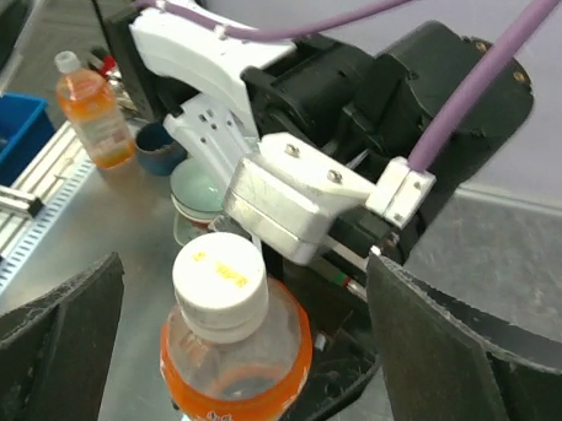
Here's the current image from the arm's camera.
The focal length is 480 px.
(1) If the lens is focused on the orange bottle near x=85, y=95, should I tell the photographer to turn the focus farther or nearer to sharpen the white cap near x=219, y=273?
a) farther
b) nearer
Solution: b
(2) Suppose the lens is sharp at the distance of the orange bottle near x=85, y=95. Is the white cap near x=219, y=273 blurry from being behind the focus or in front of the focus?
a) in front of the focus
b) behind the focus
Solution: a
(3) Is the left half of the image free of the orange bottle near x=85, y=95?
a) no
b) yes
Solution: a
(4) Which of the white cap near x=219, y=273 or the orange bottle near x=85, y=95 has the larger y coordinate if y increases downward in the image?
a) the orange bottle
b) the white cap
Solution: b
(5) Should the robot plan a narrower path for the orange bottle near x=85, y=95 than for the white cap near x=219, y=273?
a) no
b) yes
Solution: a
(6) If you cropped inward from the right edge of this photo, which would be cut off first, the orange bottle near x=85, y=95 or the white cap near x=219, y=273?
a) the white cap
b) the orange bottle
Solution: a
